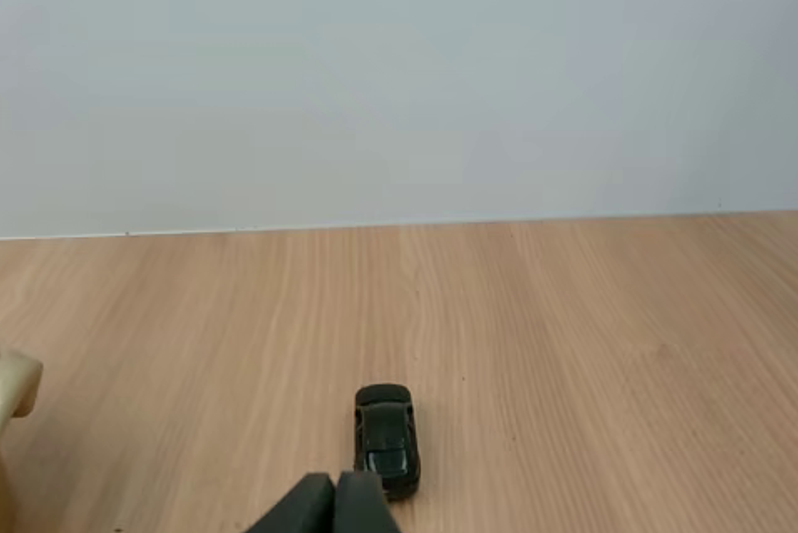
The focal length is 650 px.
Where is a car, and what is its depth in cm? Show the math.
Position in the image: (384, 421)
Endpoints: (356, 441), (416, 441)
Span in the image = 416 - 356 = 60 px
True span ~ 2.6 cm
Depth = focal length * true span / span in the image = 650 * 2.6 / 60 = 28.2 cm
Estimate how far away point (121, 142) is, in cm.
44.3
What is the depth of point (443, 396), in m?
0.328
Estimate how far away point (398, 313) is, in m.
0.390
